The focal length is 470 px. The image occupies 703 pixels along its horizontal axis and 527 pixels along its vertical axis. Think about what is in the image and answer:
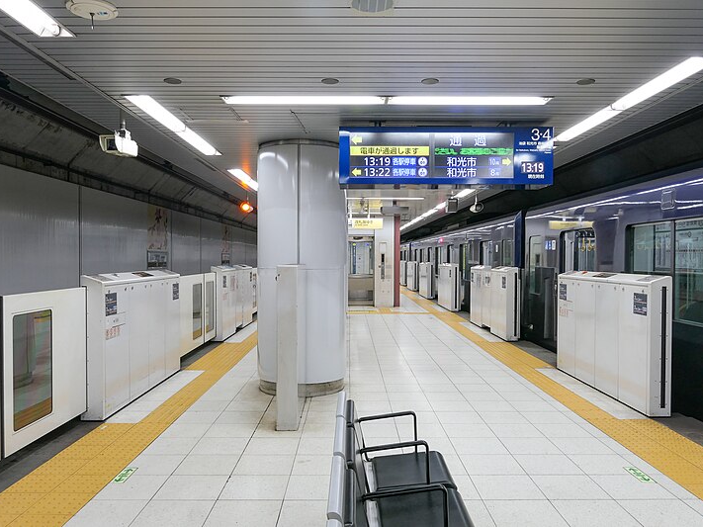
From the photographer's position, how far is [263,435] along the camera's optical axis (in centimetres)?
447

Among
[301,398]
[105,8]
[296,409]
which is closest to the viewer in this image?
[105,8]

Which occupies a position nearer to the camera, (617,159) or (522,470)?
(522,470)

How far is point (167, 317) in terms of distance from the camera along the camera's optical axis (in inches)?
254

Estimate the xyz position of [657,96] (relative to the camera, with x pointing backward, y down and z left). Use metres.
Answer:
(-4.42, -1.58, -2.88)

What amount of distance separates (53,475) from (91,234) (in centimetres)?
398

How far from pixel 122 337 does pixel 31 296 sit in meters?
1.32

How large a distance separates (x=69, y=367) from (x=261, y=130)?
3.19 m

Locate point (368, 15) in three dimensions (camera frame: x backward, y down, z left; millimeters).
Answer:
(-2947, -1558, -106)

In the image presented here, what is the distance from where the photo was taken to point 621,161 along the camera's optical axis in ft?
25.3

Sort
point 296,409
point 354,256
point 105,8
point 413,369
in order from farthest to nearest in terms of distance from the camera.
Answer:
point 354,256 > point 413,369 > point 296,409 > point 105,8

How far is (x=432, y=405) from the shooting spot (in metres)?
5.37

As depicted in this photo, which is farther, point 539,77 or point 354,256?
point 354,256

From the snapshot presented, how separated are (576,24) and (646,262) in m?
3.66

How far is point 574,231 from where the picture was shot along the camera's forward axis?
745 cm

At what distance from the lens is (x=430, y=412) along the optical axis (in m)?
5.12

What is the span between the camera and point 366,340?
31.5 feet

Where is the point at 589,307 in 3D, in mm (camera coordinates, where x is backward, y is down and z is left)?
(-6154, 584, -3129)

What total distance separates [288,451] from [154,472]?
1071 millimetres

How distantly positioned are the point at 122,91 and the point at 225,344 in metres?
5.99

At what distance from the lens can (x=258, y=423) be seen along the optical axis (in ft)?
15.8

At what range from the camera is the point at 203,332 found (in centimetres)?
878
